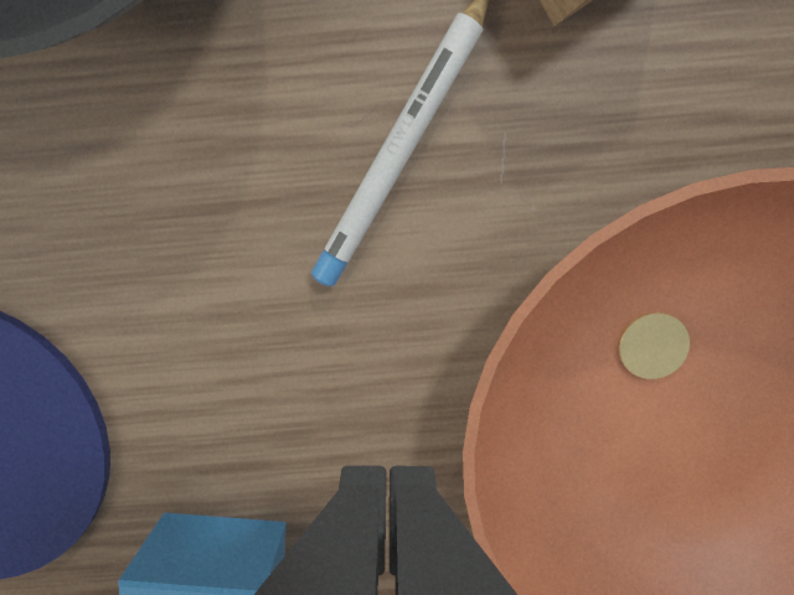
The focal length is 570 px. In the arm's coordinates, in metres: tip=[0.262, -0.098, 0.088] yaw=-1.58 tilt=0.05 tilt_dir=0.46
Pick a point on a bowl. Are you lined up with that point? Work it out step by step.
Bowl: at (633, 446)
Where the gripper would land: (393, 359)
Offset right in the picture ≈ 0.078 m
Offset up in the picture ≈ -0.027 m
Picture right, in the arm's axes = (cos(yaw), sin(yaw)) = (cos(-1.58), sin(-1.58)) = (-0.009, -1.000)
Picture up, in the arm's axes = (-sin(yaw), cos(yaw)) = (1.000, -0.009)
Move = offset right × picture right + offset up × picture up = 0.078 × (-0.009, -1.000) + (-0.027) × (1.000, -0.009) = (-0.028, -0.078) m
Goal = tip + move = (0.262, -0.098) + (-0.028, -0.078) = (0.234, -0.176) m
Distance to move = √((-0.028)² + (-0.078)²) = 0.083 m
Lined up (within 0.02 m)? 0.083 ≥ 0.02, so no
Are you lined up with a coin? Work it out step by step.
Coin: at (654, 345)
Where the gripper would land: (393, 359)
Offset right in the picture ≈ 0.080 m
Offset up in the picture ≈ 0.008 m
Picture right, in the arm's axes = (cos(yaw), sin(yaw)) = (cos(-1.58), sin(-1.58)) = (-0.009, -1.000)
Picture up, in the arm's axes = (-sin(yaw), cos(yaw)) = (1.000, -0.009)
Move = offset right × picture right + offset up × picture up = 0.080 × (-0.009, -1.000) + 0.008 × (1.000, -0.009) = (0.007, -0.080) m
Goal = tip + move = (0.262, -0.098) + (0.007, -0.080) = (0.269, -0.178) m
Distance to move = √(0.007² + (-0.080)²) = 0.080 m
Lined up (within 0.02 m)? 0.080 ≥ 0.02, so no
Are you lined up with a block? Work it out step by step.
Block: at (205, 557)
Where the gripper would land: (393, 359)
Offset right in the picture ≈ -0.056 m
Offset up in the picture ≈ -0.058 m
Picture right, in the arm's axes = (cos(yaw), sin(yaw)) = (cos(-1.58), sin(-1.58)) = (-0.009, -1.000)
Picture up, in the arm's axes = (-sin(yaw), cos(yaw)) = (1.000, -0.009)
Move = offset right × picture right + offset up × picture up = -0.056 × (-0.009, -1.000) + (-0.058) × (1.000, -0.009) = (-0.057, 0.057) m
Goal = tip + move = (0.262, -0.098) + (-0.057, 0.057) = (0.205, -0.041) m
Distance to move = √((-0.057)² + 0.057²) = 0.081 m
Lined up (within 0.02 m)? 0.081 ≥ 0.02, so no
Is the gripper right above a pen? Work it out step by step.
Pen: at (401, 141)
Where the gripper would land: (393, 359)
Offset right in the picture ≈ 0.002 m
Offset up in the picture ≈ 0.066 m
Picture right, in the arm's axes = (cos(yaw), sin(yaw)) = (cos(-1.58), sin(-1.58)) = (-0.009, -1.000)
Picture up, in the arm's axes = (-sin(yaw), cos(yaw)) = (1.000, -0.009)
Move = offset right × picture right + offset up × picture up = 0.002 × (-0.009, -1.000) + 0.066 × (1.000, -0.009) = (0.066, -0.003) m
Goal = tip + move = (0.262, -0.098) + (0.066, -0.003) = (0.328, -0.101) m
Distance to move = √(0.066² + (-0.003)²) = 0.066 m
Lined up (within 0.02 m)? 0.066 ≥ 0.02, so no
